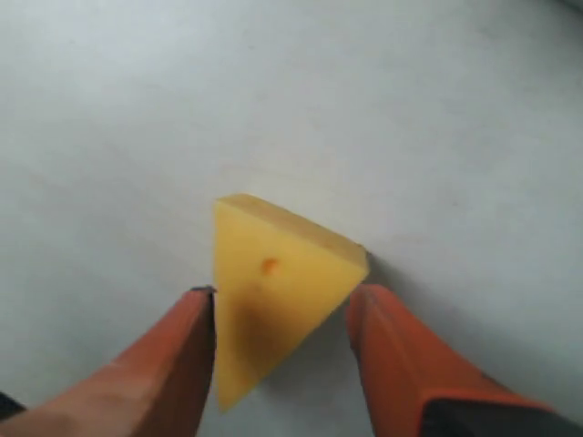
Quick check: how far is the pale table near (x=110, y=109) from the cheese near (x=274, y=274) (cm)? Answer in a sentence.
The pale table near (x=110, y=109) and the cheese near (x=274, y=274) sit about 9.4cm from each other.
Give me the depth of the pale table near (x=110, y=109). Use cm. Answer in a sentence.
The z-distance from the camera to the pale table near (x=110, y=109) is 17.4cm.
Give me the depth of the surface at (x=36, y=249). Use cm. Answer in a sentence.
The range from the camera to the surface at (x=36, y=249) is 18.8cm.
